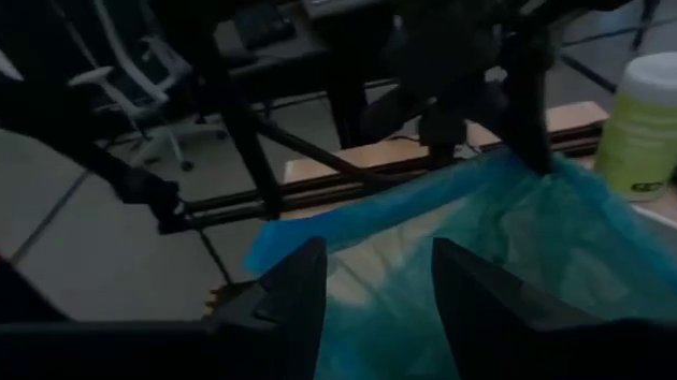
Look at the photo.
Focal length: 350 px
<question>Less than 0.3 ft between the lens and the point at (507, 72)? Reply YES or NO.</question>
<answer>NO</answer>
<question>Need to know the nearer one: the point at (142, 268) or the point at (160, 87).</question>
<answer>The point at (142, 268)</answer>
<question>i need the depth for the point at (322, 140)
Report lengths in feet.</question>
<answer>Approx. 7 ft</answer>
<question>The point at (488, 286) or the point at (411, 174), farther from camera?</question>
<answer>The point at (411, 174)</answer>
<question>So how far is the point at (142, 268) from the point at (507, 72), in feet?</question>
<answer>Approx. 6 ft</answer>
